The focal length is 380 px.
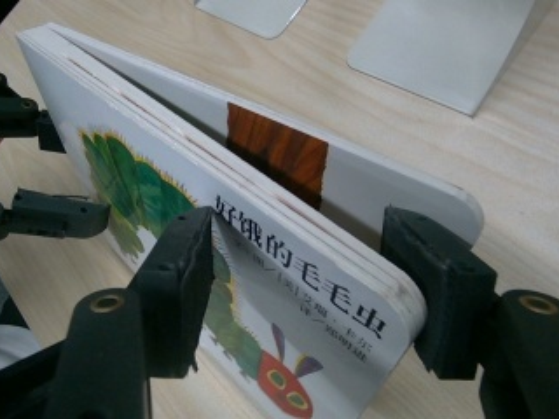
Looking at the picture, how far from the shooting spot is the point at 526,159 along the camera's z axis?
7.46 inches

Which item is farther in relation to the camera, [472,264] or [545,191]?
[545,191]

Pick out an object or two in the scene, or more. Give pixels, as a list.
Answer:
- back board (381, 187)

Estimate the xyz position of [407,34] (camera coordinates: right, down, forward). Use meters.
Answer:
(0.076, -0.105, 0.229)

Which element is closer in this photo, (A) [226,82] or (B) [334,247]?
(B) [334,247]

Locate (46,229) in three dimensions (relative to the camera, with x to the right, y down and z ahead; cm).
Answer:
(-10.7, 0.9, 16.8)

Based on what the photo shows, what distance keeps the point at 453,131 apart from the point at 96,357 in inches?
7.92

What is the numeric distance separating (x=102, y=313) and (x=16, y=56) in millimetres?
404

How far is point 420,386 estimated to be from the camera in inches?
6.90

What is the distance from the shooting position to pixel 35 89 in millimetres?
331

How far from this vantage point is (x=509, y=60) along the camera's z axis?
0.644 ft

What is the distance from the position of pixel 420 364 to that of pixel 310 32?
0.208 meters

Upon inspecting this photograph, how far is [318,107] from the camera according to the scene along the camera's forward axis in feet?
0.766

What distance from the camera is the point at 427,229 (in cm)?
8.5

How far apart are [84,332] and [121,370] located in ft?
0.037

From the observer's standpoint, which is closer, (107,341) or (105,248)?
(107,341)

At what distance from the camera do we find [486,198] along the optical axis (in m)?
0.190

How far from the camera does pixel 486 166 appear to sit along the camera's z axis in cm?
19.4
